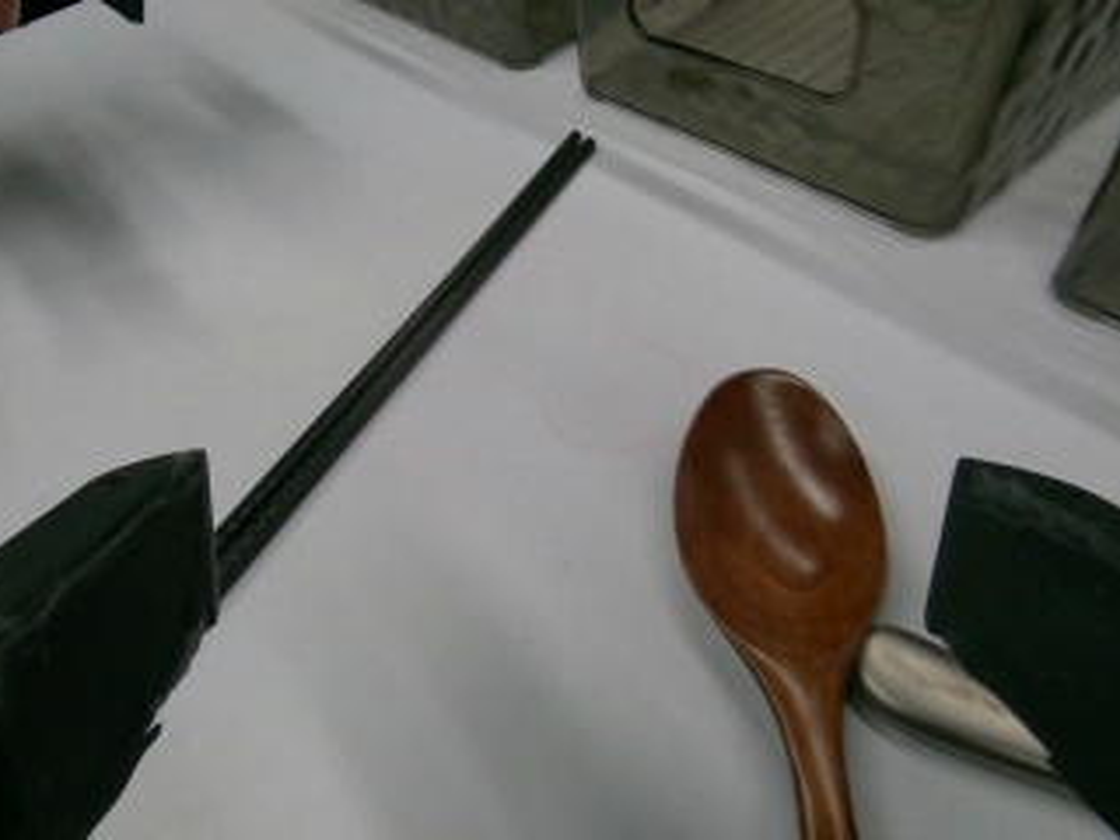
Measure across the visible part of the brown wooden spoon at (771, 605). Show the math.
Real size: about 3.2 cm
Endpoints: (705, 605), (876, 605)
Apparent size = 876 - 705 = 171 px
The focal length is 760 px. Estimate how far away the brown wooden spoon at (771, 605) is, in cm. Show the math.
Distance from the camera = focal length * real size / apparent size = 760 * 3.2 / 171 = 14.2 cm
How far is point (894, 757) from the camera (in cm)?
13.6
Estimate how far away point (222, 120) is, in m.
0.34
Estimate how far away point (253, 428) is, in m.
0.22
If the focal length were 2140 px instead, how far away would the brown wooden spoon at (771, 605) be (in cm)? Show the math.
Distance from the camera = focal length * real size / apparent size = 2140 * 3.2 / 171 = 40.0 cm
